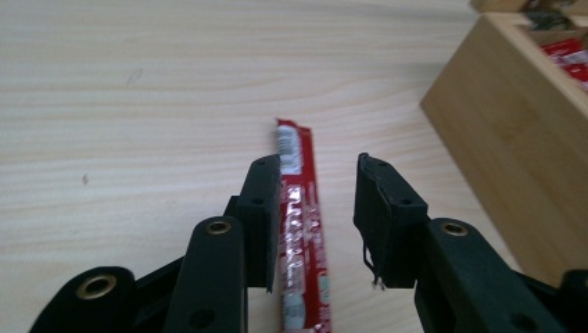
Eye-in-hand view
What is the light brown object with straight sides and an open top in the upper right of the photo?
It is a wooden box.
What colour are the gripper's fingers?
The gripper's fingers are black.
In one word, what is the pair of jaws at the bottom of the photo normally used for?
Gripping
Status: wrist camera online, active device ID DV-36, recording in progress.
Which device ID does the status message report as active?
Device ID DV-36
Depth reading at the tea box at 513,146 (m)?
0.163 m
